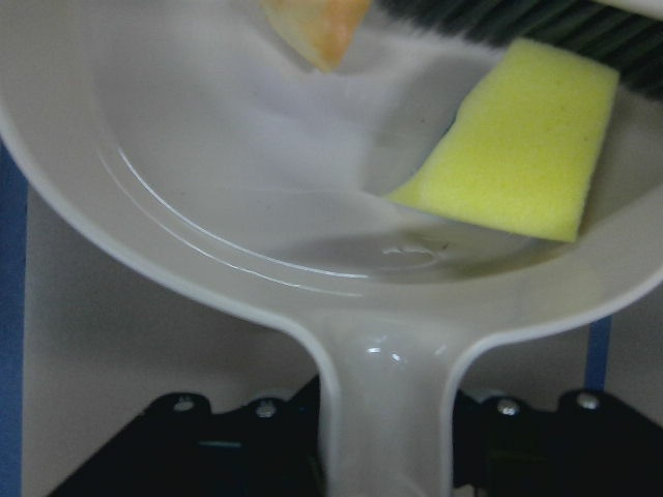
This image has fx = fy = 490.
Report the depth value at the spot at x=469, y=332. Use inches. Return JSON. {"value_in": 5.2}
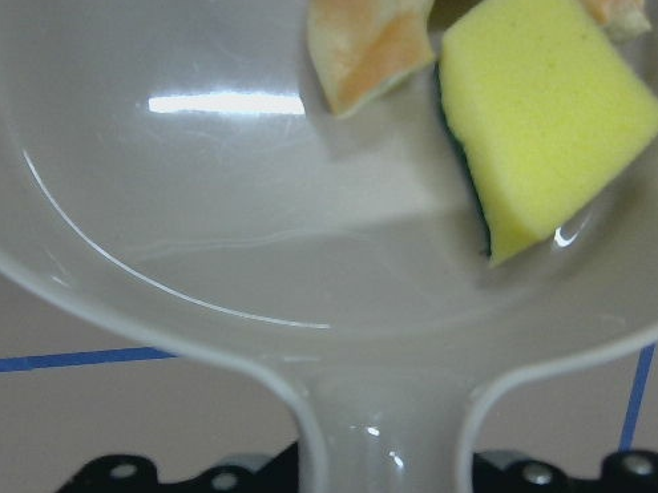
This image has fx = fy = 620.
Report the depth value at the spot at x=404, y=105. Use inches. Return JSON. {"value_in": 7.9}
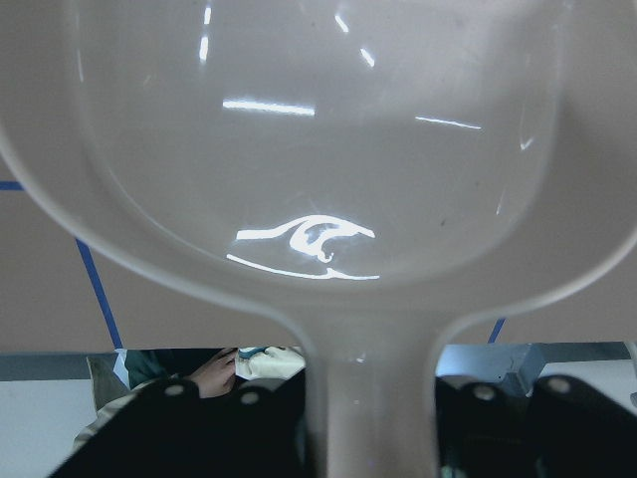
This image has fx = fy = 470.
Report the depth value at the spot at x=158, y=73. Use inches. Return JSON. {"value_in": 7.6}
